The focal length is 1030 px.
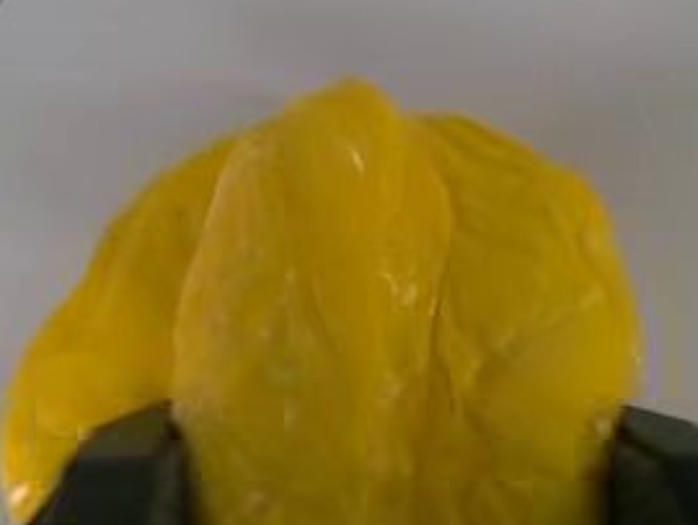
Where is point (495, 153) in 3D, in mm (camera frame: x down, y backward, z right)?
(-10, -99, 14)

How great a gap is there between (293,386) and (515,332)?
20 mm

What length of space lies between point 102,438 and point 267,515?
1.5 cm

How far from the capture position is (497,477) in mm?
80

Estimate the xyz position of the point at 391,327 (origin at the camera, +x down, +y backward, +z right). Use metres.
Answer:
(0.005, -0.083, 0.003)

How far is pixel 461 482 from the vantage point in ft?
0.260

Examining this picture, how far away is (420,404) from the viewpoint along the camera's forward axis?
0.267 feet

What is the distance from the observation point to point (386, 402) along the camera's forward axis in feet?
0.260

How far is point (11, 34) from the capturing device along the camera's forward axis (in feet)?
0.572

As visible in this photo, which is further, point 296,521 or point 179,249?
point 179,249

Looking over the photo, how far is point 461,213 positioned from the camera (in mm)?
93

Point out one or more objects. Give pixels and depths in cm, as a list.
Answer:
- ridged yellow fruit (350, 515): 7.5 cm

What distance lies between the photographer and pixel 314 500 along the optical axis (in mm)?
76

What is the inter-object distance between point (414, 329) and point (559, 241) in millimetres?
17

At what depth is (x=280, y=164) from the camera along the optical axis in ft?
0.291
